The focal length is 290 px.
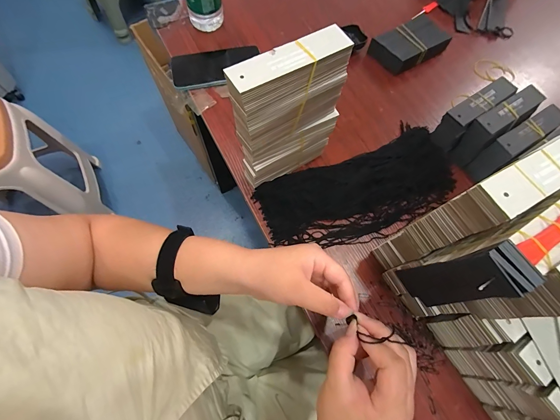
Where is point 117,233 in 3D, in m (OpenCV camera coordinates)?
(-0.186, 0.027, 0.331)

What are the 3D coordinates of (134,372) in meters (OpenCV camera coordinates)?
(-0.106, 0.119, 0.211)

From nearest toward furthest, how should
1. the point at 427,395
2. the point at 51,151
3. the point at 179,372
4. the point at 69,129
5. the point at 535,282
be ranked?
the point at 535,282 < the point at 179,372 < the point at 427,395 < the point at 51,151 < the point at 69,129

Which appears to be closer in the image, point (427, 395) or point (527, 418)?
point (527, 418)

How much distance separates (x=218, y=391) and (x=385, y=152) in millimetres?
396

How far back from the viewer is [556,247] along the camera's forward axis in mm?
204

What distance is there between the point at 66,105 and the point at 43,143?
25.15 inches

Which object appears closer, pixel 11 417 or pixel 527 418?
pixel 11 417

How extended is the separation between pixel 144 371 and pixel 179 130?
1219 millimetres

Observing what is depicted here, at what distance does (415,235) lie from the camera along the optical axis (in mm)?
305

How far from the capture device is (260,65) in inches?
10.46

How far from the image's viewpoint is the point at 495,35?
0.595m

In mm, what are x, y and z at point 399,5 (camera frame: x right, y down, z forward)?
(271, -462, 652)

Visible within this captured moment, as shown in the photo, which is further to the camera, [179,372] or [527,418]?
[527,418]

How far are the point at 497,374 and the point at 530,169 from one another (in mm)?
228

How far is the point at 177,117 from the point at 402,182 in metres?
1.065

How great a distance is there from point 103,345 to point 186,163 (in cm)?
113.3

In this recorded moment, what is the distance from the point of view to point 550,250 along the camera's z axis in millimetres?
201

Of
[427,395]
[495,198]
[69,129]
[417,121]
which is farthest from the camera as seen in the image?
[69,129]

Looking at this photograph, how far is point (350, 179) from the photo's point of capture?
0.426 metres

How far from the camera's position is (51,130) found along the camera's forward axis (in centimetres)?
104.8

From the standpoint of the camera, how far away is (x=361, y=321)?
0.268 metres

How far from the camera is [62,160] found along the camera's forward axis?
1.196 meters
